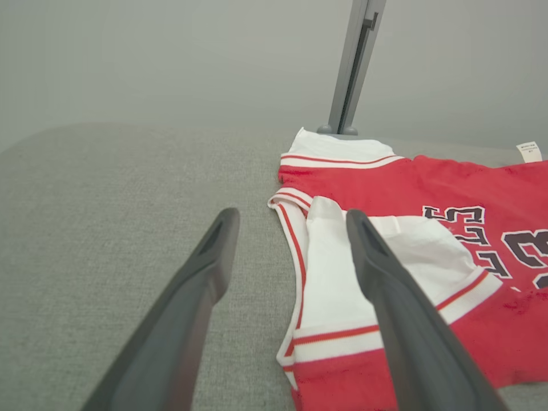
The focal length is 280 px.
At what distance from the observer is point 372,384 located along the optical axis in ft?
0.50

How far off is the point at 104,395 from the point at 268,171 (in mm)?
282

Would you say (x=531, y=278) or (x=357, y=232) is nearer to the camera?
(x=357, y=232)

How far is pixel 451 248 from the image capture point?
0.639 feet

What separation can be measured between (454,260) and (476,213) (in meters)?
0.12

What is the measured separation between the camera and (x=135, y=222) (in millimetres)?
254

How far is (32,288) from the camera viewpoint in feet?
0.67

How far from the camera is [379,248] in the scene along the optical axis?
8.2 centimetres

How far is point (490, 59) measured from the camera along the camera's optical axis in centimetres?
59.3

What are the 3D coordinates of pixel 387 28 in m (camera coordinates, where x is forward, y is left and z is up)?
(0.572, -0.247, 0.388)

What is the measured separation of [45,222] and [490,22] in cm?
84.4

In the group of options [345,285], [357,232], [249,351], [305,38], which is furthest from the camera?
[305,38]

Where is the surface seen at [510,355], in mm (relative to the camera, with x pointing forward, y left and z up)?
(165, -152, -98)

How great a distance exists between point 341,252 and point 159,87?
65.3 cm

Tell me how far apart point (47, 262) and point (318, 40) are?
0.61 metres

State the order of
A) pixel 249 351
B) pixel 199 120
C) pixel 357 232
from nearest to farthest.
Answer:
pixel 357 232 → pixel 249 351 → pixel 199 120

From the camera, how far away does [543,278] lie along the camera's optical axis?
0.21 metres

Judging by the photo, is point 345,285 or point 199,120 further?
point 199,120

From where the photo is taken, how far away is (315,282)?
198 mm

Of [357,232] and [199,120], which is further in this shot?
[199,120]

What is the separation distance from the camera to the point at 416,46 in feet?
1.94

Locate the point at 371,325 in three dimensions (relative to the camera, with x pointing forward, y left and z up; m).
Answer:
(0.175, -0.062, -0.077)

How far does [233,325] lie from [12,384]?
12.4 cm
